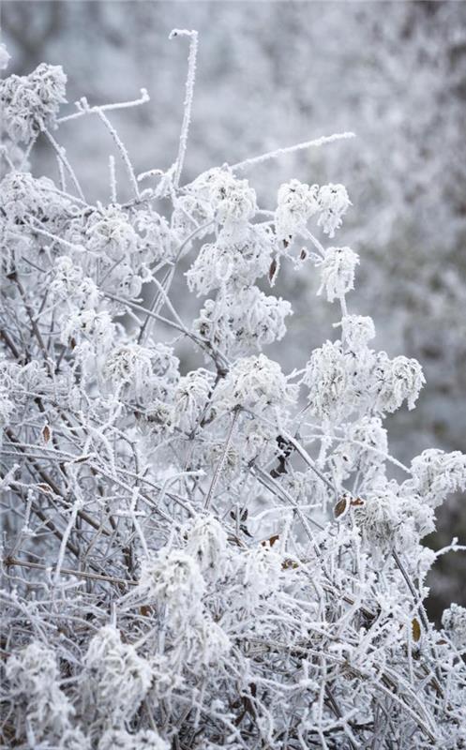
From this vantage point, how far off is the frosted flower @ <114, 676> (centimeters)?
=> About 87.8 cm.
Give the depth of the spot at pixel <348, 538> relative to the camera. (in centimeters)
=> About 103.1 cm.
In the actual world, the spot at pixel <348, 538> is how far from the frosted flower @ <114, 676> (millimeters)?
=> About 230 mm.
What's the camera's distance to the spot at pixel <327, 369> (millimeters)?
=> About 1074 mm.
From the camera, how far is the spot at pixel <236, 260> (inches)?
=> About 44.1 in.
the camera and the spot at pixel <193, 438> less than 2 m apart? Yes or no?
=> Yes.
